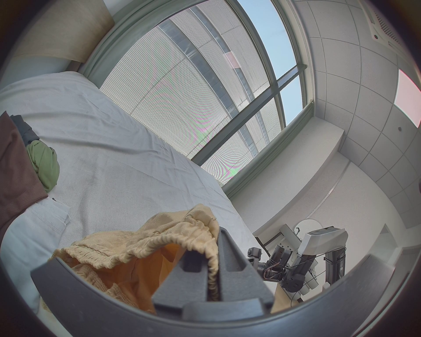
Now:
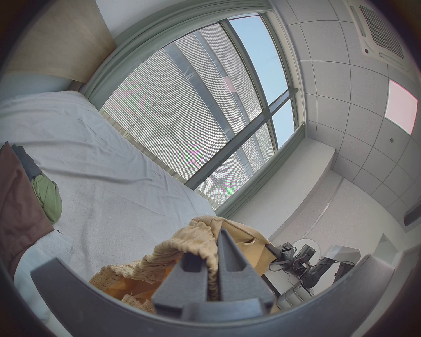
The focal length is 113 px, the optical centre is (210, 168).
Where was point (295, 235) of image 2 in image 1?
[299, 215]
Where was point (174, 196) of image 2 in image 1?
[181, 170]
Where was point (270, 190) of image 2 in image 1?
[277, 167]
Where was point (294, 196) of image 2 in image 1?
[301, 174]
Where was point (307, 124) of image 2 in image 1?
[316, 102]
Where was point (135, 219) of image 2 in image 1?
[142, 187]
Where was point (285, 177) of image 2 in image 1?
[292, 155]
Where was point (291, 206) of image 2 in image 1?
[297, 185]
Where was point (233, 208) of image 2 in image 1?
[237, 187]
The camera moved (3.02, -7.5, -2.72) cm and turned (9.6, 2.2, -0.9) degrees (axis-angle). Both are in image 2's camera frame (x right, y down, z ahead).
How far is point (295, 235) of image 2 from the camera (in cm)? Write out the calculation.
In image 1: (299, 215)
Lens distortion: too large to triangulate
Estimated depth ≈ 177.7 cm
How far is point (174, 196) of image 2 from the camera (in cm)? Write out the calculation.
In image 1: (181, 170)
Lens distortion: small
Corrected for the turn = (181, 170) rotated by (-9.6, -2.2, 0.9) degrees = (176, 189)
Shift in y = 189 − 196 = -7 px, too small to triangulate
Estimated depth ≈ 87.9 cm
